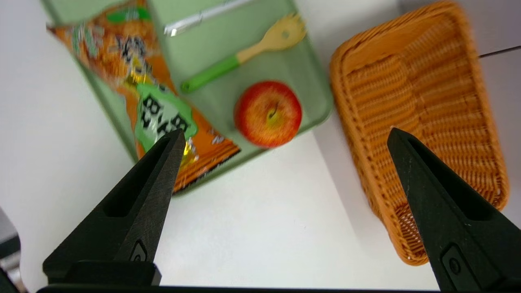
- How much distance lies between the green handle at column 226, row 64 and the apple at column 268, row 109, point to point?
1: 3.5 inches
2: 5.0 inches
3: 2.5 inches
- 1
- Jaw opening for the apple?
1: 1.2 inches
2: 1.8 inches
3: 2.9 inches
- 3
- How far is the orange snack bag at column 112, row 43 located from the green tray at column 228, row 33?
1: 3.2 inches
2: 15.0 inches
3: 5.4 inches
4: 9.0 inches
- 3
